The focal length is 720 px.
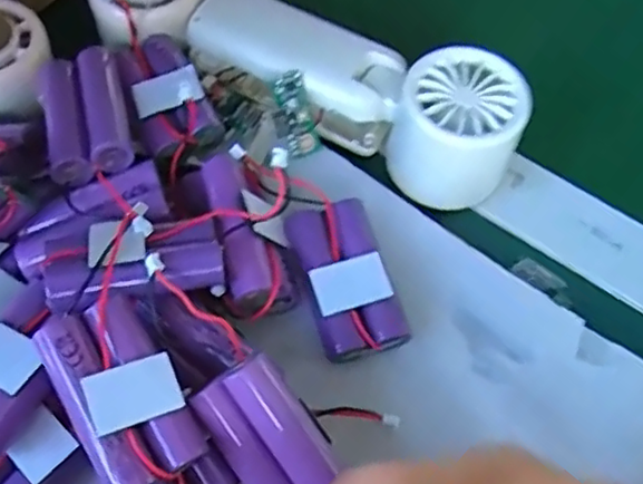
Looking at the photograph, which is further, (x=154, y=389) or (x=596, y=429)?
(x=596, y=429)

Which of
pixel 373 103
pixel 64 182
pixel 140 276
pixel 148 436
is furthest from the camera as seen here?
pixel 373 103

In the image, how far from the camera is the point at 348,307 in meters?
0.294

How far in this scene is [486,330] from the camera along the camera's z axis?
31.0 cm

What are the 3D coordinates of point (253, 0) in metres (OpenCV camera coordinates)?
(-0.035, -0.124, 0.368)

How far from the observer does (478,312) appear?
31.4cm

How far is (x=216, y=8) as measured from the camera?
0.358 m

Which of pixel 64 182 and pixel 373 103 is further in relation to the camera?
pixel 373 103

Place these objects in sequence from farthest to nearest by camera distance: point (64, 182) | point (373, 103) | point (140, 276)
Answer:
point (373, 103)
point (64, 182)
point (140, 276)

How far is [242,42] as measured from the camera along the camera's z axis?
1.217ft

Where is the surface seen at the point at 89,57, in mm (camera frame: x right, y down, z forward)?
(-109, -86, 333)

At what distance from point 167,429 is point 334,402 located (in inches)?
2.88

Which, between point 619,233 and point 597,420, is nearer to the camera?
point 597,420

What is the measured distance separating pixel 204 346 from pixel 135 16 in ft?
0.545

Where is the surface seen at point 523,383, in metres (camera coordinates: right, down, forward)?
(0.083, 0.058, 0.298)

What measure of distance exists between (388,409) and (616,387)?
9.3 cm

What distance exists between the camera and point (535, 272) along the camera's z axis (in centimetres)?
33.3

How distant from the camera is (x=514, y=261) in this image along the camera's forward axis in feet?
1.099

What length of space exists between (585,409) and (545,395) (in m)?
0.016

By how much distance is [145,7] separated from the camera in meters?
0.348

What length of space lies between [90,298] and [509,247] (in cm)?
19.0

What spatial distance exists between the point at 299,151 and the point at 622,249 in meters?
0.157

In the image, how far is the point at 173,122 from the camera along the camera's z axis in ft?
1.068
